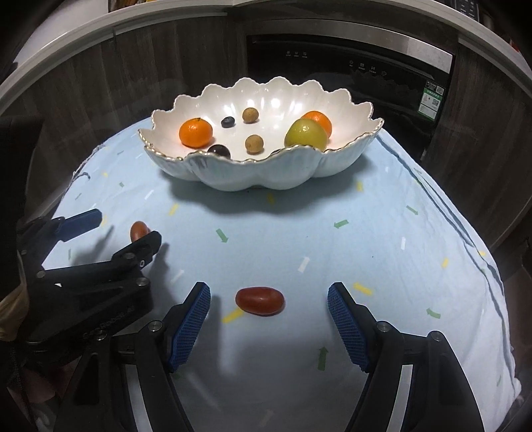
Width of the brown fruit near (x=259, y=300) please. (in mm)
18 millimetres
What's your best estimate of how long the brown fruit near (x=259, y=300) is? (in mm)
31 millimetres
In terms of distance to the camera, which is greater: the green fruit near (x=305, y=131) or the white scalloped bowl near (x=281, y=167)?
The green fruit
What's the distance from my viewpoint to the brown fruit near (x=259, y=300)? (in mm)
120 millimetres
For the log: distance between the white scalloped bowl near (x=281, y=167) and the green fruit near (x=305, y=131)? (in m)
0.083 metres
